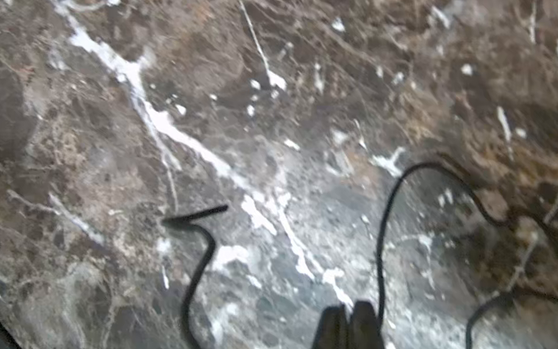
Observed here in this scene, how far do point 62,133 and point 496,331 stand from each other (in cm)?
22.6

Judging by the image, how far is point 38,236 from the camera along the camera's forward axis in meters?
0.25

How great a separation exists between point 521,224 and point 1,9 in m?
0.30

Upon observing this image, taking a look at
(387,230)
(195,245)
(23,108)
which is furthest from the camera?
(23,108)

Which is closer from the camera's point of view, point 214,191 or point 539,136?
point 539,136

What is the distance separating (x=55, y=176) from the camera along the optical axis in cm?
23.9

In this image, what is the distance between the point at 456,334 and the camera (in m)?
0.13

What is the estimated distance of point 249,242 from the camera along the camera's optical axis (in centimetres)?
17.5

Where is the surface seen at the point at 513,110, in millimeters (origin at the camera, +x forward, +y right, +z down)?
(114, 76, -19)

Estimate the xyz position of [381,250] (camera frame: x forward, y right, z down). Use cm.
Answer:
(14.4, 3.8, 2.5)

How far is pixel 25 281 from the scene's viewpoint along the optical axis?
0.26 metres

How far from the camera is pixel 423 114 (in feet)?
0.42

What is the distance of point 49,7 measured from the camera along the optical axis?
23.4 centimetres

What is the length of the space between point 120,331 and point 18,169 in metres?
0.11

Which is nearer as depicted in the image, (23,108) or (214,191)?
(214,191)

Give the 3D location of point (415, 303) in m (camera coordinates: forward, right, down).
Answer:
(0.139, 0.049, 0.042)

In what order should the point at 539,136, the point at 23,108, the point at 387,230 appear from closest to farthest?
the point at 539,136 → the point at 387,230 → the point at 23,108

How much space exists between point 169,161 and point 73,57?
0.09m

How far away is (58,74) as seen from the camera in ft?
0.76

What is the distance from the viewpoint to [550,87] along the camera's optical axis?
4.21 inches

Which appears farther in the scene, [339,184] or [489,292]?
[339,184]

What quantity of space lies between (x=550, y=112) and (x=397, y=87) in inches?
1.98
